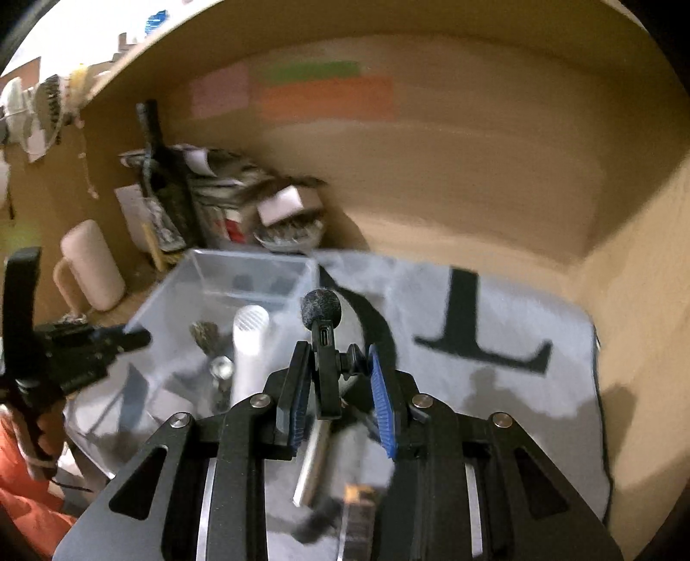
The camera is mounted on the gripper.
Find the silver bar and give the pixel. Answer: column 312, row 457
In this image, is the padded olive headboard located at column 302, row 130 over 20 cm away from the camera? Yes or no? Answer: Not visible
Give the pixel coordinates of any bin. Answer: column 254, row 272
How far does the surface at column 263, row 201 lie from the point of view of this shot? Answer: 37.8 cm
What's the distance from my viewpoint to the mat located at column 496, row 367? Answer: 23.8 cm
